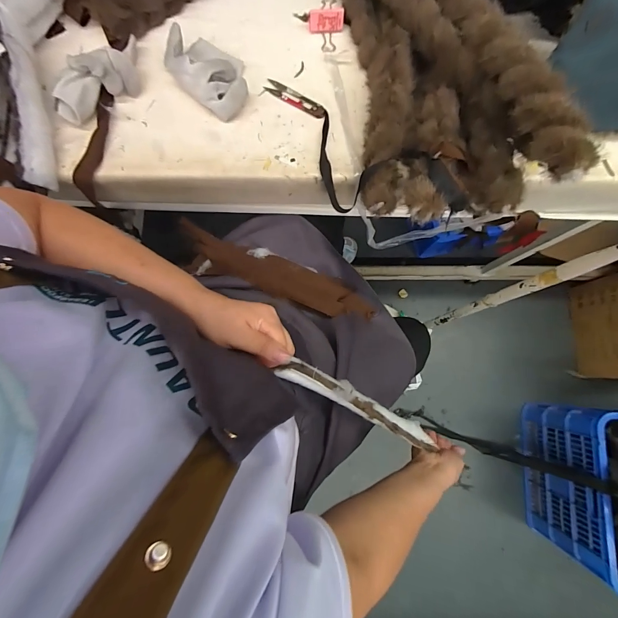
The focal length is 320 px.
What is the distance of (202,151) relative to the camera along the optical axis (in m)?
0.458

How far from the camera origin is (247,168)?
450mm

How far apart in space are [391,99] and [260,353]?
1.200ft

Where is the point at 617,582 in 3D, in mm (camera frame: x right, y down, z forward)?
(739, 656, 764)

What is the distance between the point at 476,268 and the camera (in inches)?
43.11

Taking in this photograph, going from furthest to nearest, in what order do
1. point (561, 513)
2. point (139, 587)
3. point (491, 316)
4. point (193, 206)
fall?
point (491, 316)
point (561, 513)
point (193, 206)
point (139, 587)

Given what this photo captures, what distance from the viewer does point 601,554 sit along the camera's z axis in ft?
2.635

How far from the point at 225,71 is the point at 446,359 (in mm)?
1123

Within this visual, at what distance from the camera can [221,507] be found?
167 mm

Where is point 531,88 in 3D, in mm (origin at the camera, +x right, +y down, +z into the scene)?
(239, -238, 344)

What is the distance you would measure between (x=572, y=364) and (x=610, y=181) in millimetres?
905

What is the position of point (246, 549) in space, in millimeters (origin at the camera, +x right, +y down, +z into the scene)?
(-31, 118, 157)

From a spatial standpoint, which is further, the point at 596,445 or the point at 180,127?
the point at 596,445

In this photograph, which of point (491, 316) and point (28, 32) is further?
point (491, 316)

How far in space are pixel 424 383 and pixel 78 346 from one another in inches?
45.27

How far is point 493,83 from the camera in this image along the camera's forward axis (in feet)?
1.204

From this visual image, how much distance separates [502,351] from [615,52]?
979mm

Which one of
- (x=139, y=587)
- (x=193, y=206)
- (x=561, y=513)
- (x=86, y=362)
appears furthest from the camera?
(x=561, y=513)

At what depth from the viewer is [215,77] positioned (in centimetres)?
45.5

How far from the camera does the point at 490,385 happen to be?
117.7 cm

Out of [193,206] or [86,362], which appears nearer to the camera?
[86,362]

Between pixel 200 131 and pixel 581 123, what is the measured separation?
465 millimetres

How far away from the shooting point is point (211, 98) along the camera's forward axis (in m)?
0.449
